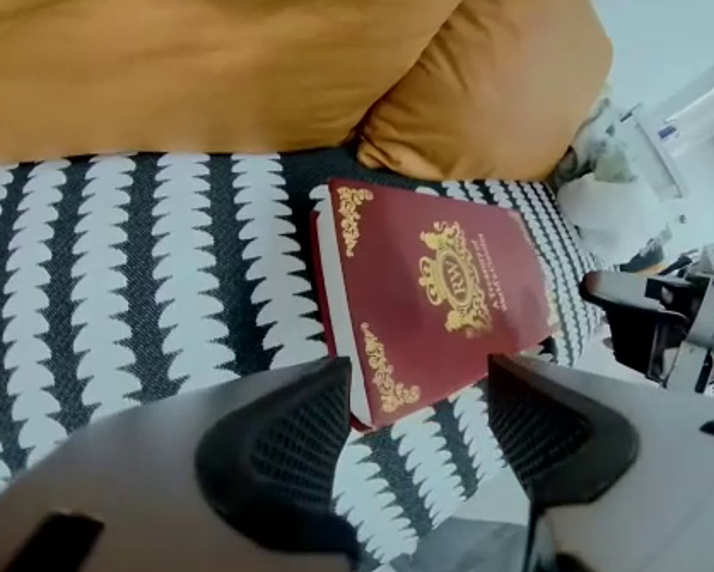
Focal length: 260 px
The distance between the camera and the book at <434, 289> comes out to 19.4 centimetres.
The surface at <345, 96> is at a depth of 18.0 centimetres.
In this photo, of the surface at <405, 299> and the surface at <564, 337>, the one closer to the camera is the surface at <405, 299>.
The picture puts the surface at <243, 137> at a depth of 19.6 centimetres.
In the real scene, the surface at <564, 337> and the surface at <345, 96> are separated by 47.9 centimetres, point to point.
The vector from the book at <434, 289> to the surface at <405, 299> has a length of 2.9 centimetres.
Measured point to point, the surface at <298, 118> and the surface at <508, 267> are 25.3 centimetres apart.
